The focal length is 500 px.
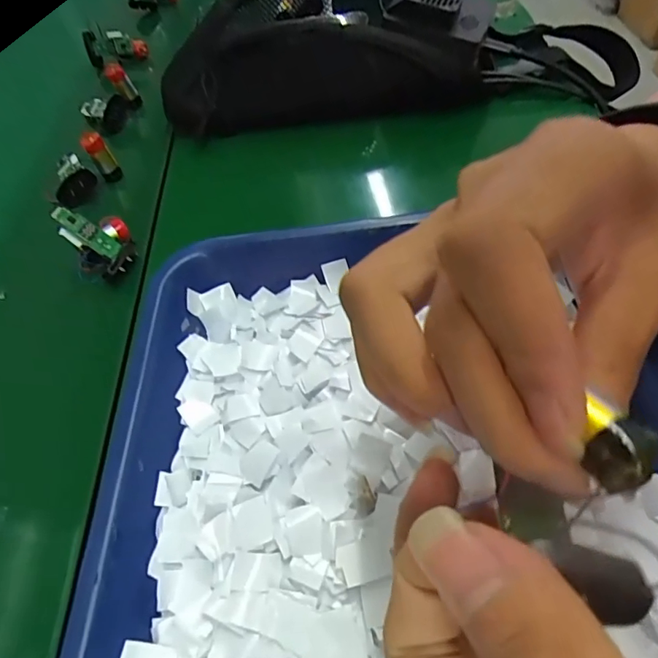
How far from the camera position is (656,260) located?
0.137 metres

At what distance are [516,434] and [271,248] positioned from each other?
214 mm

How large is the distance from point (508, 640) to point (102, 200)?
1.403 feet

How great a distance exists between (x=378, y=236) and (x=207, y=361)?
0.120 metres

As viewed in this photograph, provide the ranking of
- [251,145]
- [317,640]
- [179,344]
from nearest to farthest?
[317,640] < [179,344] < [251,145]

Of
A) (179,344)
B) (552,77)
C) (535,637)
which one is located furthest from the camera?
(552,77)

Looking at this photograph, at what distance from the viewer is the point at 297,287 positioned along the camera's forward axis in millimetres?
298

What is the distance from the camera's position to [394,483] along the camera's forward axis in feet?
0.692

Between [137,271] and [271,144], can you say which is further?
[271,144]

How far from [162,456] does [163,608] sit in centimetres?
6.3

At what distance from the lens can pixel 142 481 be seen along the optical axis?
0.223m

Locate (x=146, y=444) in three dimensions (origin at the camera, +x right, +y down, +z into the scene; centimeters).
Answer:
(-8.4, 5.4, 23.3)

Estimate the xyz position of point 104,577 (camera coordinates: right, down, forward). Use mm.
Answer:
(-88, 97, 197)

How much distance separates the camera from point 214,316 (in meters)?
0.294

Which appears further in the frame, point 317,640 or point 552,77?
point 552,77

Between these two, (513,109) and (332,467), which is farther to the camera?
(513,109)

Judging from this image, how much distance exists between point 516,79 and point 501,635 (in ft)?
1.406

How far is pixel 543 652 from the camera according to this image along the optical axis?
80mm

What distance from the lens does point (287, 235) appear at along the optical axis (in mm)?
297

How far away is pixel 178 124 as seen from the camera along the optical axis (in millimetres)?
429

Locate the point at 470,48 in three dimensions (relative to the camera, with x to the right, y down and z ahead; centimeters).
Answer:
(10.7, -21.2, 37.9)

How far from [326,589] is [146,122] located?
45.5 cm

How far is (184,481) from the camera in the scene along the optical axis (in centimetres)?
23.6
